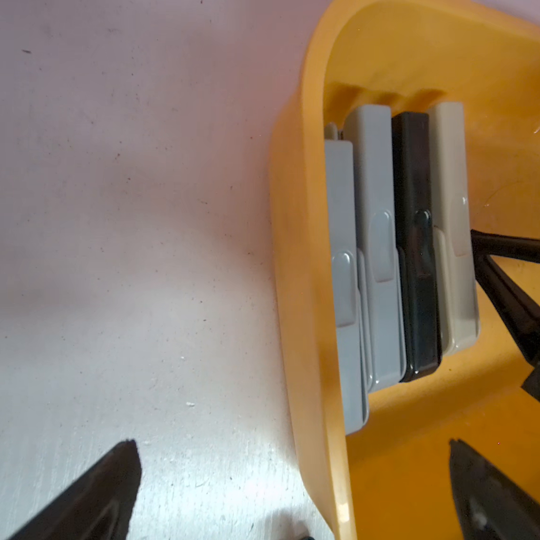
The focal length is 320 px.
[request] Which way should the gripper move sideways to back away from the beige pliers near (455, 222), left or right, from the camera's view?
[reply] Left.
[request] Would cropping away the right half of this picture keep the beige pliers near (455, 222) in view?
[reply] No.
